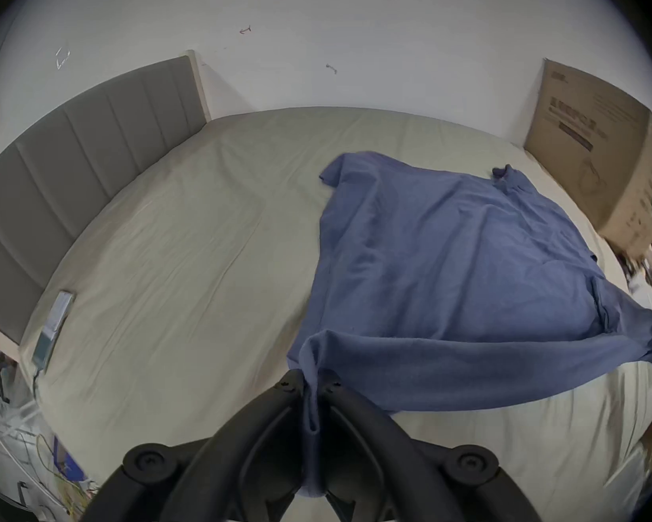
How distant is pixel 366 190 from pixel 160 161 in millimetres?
694

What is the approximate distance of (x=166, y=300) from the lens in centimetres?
22.6

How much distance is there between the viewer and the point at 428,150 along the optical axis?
0.49 meters

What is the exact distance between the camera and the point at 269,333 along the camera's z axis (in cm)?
20.2

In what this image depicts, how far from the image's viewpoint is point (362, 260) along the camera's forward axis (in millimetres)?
233

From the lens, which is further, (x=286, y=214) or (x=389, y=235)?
(x=286, y=214)

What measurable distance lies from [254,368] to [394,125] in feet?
2.42

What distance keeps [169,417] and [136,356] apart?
8.6cm

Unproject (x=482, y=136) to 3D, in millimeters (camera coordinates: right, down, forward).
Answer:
(622, -498, 667)

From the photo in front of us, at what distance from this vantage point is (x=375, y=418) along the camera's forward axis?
0.06 metres

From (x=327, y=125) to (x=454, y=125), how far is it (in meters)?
0.55

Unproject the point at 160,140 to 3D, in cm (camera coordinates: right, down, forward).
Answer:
(-58.4, -44.9, 59.0)

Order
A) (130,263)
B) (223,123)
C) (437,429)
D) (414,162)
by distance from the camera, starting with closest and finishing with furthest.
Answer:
(437,429)
(130,263)
(414,162)
(223,123)

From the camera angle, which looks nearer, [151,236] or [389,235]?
[389,235]

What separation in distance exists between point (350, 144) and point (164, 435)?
0.60 meters

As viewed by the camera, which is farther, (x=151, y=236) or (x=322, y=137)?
(x=322, y=137)

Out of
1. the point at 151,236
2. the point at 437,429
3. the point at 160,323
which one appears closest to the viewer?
the point at 437,429

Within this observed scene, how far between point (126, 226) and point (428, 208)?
21.60 inches

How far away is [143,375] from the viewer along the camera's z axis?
0.538 feet

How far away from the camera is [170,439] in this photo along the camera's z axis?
12.6 centimetres

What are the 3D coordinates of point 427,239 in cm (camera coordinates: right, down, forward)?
(12.5, -2.7, 26.2)

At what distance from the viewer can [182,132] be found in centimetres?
69.1

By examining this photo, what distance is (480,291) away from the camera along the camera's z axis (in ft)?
0.69
